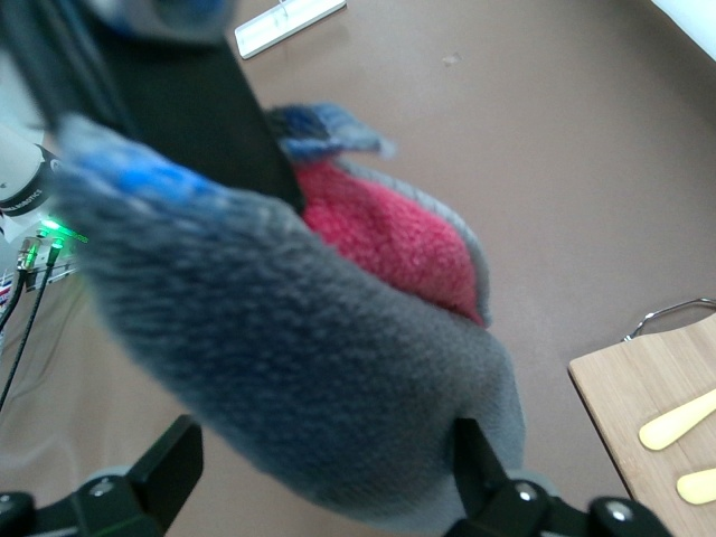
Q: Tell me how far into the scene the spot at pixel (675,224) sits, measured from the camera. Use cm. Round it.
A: approximately 48 cm
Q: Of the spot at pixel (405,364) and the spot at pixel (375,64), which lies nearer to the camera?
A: the spot at pixel (405,364)
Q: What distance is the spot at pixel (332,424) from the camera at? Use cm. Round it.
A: approximately 11 cm
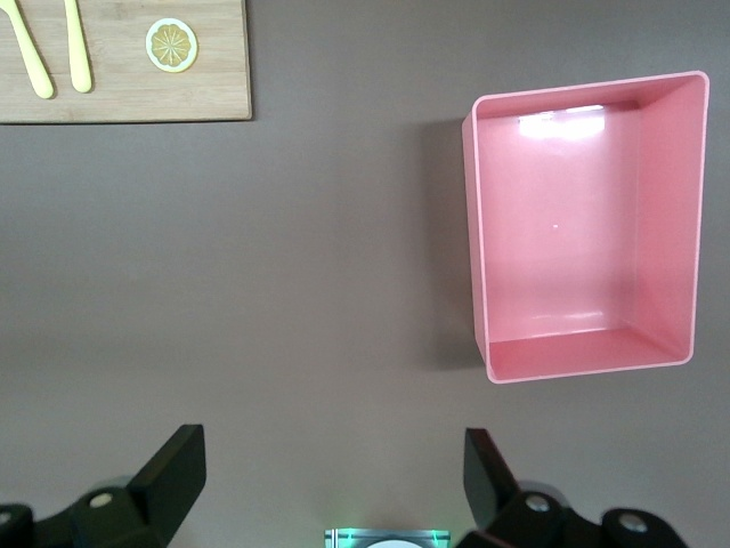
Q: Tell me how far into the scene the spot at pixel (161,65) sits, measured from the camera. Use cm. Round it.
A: approximately 52 cm
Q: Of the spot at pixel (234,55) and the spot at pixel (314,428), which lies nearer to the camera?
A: the spot at pixel (234,55)
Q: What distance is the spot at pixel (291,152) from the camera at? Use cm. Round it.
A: approximately 55 cm
